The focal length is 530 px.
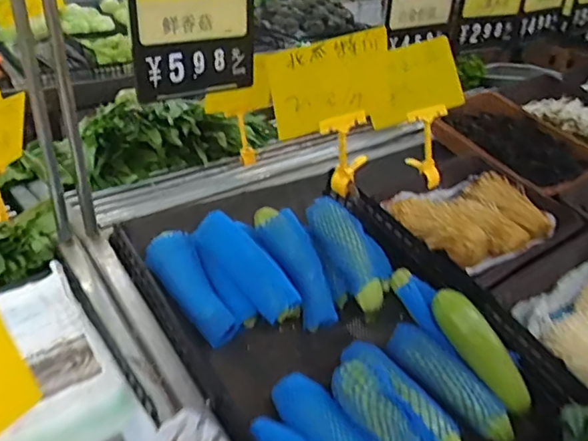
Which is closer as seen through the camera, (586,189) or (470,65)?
(586,189)

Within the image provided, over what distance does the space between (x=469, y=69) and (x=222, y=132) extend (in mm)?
1488

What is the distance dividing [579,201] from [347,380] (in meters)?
0.818

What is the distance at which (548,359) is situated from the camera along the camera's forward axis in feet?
2.485

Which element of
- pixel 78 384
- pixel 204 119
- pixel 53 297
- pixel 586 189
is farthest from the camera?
pixel 204 119

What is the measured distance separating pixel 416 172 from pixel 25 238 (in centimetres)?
80.2

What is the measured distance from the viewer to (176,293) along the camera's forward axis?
835mm

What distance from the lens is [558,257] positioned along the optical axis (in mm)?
1027

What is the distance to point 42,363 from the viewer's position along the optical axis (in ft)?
2.468

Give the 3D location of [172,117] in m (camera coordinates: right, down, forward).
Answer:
(-0.340, -0.290, 1.503)

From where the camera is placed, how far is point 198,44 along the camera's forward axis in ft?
3.010

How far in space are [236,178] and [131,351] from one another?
0.749 metres

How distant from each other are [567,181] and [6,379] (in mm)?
1260

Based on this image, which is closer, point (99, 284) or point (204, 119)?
point (99, 284)

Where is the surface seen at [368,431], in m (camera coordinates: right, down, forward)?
(0.093, 0.262, 0.659)

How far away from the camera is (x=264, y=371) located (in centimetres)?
79.2

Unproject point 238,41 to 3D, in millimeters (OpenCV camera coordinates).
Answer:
(-99, -324, 964)

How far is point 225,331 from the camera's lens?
79.4 cm

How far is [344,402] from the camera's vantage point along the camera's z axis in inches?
26.82

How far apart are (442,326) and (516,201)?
1.582 ft

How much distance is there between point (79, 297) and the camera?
808 mm

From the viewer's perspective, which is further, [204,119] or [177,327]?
[204,119]

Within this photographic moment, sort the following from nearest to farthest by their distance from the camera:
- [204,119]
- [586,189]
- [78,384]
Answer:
1. [78,384]
2. [586,189]
3. [204,119]
